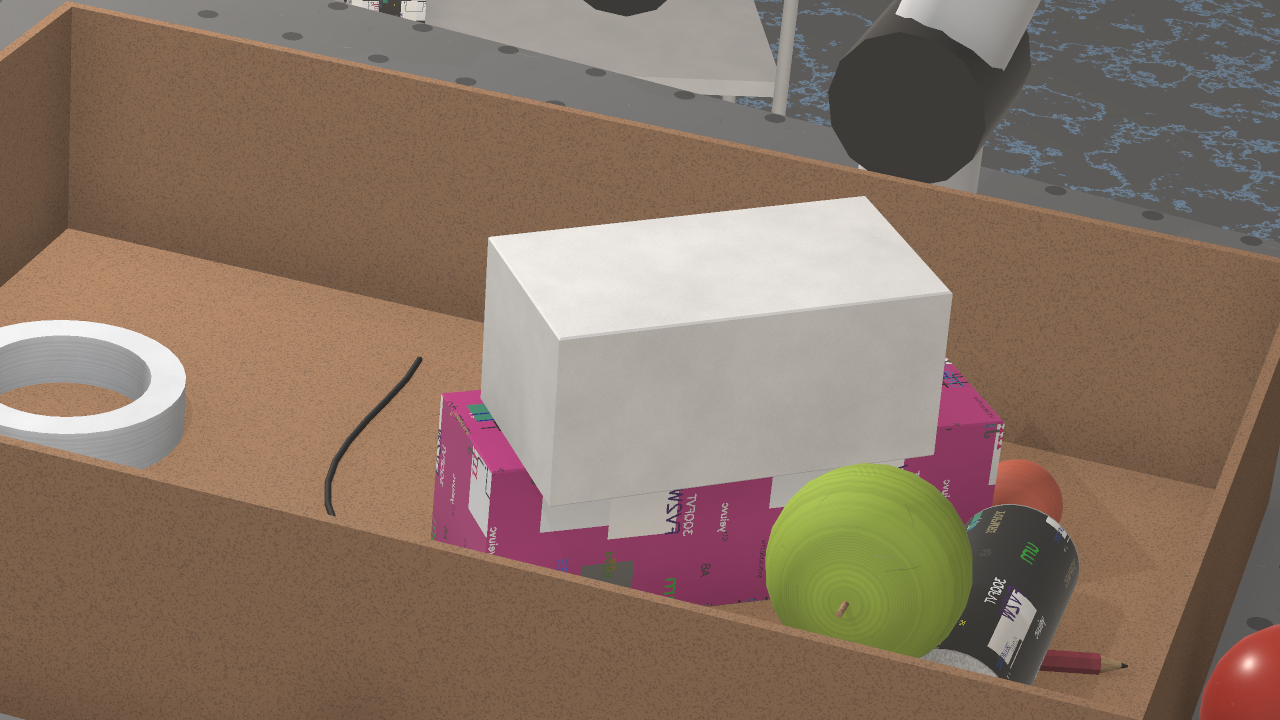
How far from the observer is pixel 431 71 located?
2.027 m

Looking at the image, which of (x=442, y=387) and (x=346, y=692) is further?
(x=442, y=387)

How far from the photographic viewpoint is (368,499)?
62.96 inches

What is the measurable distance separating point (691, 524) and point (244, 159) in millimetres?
358

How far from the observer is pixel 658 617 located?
1.321 meters

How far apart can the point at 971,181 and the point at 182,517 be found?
1.754 ft

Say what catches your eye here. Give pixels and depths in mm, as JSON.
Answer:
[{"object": "box", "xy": [712, 348], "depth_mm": 1447}]

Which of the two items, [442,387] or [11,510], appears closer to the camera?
[11,510]

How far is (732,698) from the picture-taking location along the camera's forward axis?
52.19 inches

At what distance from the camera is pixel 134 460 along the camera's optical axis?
5.248 ft

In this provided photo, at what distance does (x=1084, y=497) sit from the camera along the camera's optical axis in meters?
1.658

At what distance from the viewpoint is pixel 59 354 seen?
5.451ft

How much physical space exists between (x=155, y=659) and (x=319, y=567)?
0.086m

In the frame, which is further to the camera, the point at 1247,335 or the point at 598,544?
the point at 1247,335

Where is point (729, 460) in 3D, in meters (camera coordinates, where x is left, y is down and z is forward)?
(-0.036, 0.040, 1.476)

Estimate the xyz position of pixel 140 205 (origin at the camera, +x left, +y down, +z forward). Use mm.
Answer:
(242, -75, 1789)

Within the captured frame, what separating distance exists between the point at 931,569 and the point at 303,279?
48.8 cm

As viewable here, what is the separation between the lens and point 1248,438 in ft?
4.822
